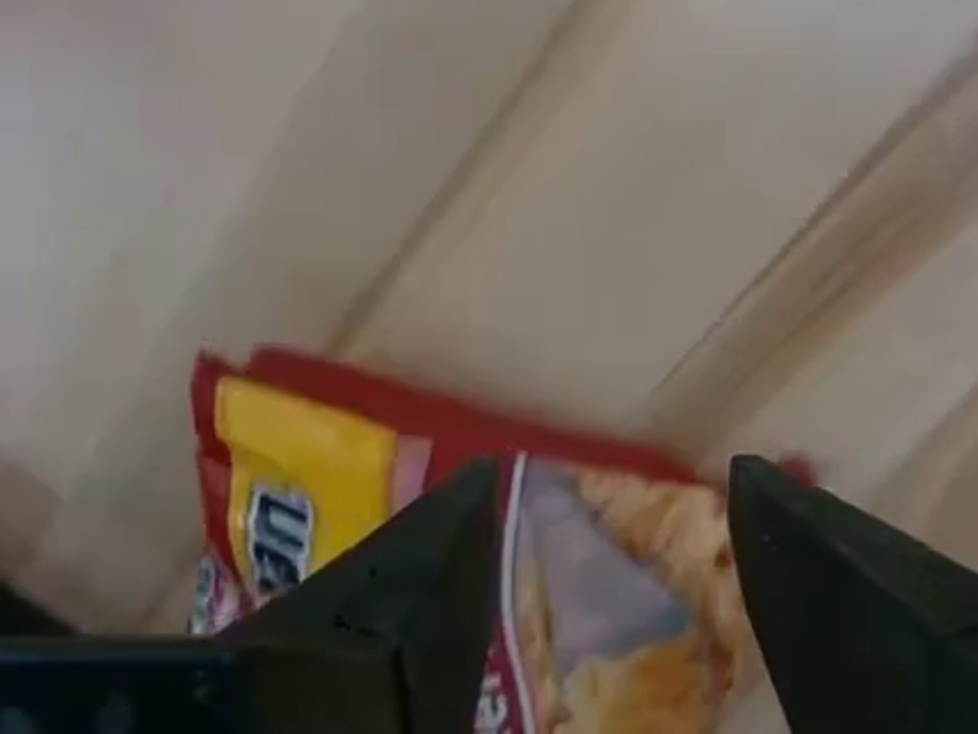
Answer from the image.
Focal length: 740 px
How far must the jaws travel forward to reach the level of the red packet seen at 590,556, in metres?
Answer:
0.016 m or so.
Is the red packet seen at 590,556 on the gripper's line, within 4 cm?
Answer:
yes
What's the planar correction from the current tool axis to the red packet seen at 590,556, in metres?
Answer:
It's 0.003 m to the left and 0.023 m down.
